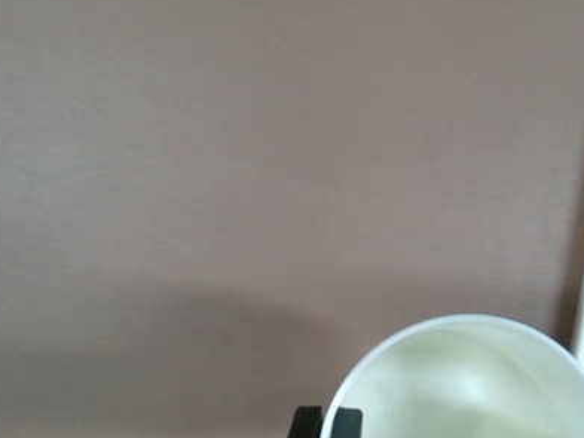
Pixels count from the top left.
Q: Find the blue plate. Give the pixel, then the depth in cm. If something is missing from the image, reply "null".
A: null
Q: Tell me the distance from the camera to the spot at <254, 186>. No need to be exact.
A: 29 cm
Q: Tell me the distance from the camera to the cup located at <501, 432>. No need to be exact. If something is missing from the image, reply "null".
A: 19 cm
